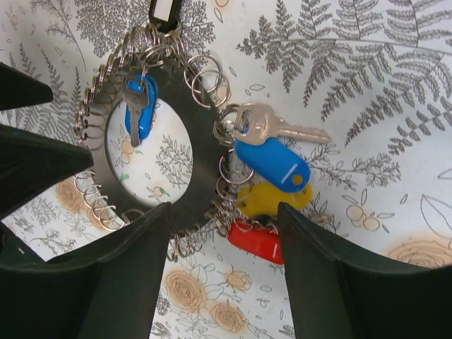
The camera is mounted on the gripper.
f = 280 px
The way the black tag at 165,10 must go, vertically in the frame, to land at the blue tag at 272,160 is down.
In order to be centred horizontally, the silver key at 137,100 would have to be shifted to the right.
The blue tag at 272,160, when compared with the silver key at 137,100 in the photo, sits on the right.
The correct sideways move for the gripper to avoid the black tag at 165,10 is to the right.
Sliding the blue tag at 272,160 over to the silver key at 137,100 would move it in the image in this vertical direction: up.
